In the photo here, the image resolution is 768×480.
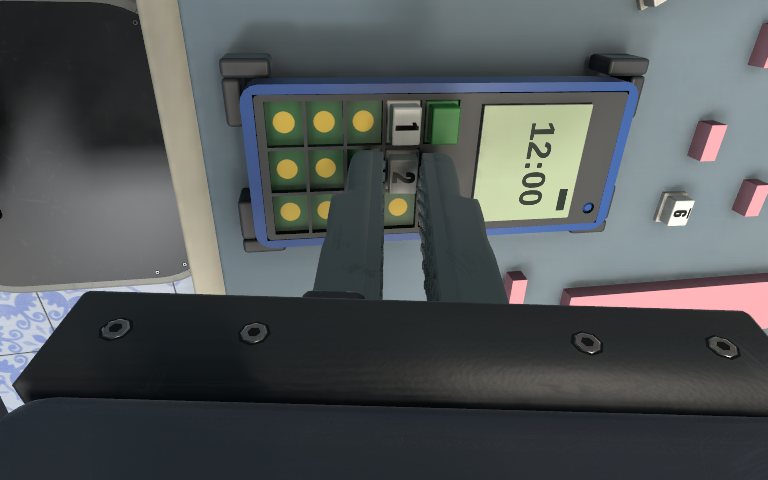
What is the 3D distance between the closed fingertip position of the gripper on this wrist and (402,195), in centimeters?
1.5

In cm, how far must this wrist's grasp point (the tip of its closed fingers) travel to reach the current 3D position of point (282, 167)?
4.1

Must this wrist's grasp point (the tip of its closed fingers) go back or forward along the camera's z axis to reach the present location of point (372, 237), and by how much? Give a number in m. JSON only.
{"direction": "back", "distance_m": 0.046}

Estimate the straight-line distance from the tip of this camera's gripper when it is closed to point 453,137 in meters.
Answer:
0.022

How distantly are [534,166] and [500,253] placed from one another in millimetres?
56

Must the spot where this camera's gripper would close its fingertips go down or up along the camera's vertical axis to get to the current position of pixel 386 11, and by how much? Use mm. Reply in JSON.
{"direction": "up", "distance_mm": 58}

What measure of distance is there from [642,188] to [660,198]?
11 millimetres

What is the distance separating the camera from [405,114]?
153 mm

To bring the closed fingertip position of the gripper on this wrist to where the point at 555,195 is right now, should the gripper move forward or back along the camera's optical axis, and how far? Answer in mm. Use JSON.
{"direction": "forward", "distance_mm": 19}

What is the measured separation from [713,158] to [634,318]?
16.9 centimetres

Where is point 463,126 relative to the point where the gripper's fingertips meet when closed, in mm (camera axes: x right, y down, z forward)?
(22, -18, 2)

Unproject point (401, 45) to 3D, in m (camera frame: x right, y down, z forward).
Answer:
(0.006, -0.069, 0.170)

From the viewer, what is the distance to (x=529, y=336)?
73mm

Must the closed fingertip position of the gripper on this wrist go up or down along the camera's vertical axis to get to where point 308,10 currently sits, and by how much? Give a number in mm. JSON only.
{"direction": "up", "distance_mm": 56}

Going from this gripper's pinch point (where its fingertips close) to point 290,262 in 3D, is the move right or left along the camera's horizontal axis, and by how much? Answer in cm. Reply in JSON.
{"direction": "left", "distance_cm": 4.6}

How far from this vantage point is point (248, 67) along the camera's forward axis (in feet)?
0.497

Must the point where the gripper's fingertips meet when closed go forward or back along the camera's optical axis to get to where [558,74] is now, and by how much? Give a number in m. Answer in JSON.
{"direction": "forward", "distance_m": 0.022}

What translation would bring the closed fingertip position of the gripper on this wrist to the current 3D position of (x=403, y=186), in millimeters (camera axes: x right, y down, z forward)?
(1, 3, 1)

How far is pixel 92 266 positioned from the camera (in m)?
0.826

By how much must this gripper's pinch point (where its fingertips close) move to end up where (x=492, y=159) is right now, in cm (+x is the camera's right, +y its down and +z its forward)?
(3.3, -0.8, 0.8)
